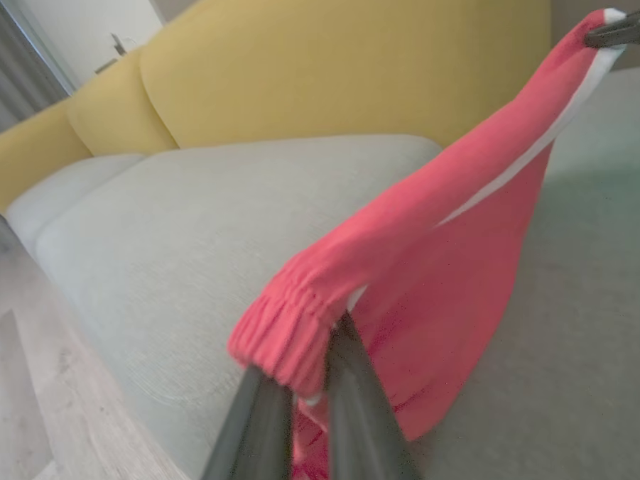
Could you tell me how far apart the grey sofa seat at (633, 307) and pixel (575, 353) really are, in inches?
Approximately 1.7 in.
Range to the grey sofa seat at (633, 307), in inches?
7.4 in from the camera.
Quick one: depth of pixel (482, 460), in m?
Pixel (482, 460) sits about 0.160 m away.
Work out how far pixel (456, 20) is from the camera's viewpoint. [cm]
Around 49.7 cm.
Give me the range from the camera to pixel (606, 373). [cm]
It's roughly 16.8 cm from the lens.
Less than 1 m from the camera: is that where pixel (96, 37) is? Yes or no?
no
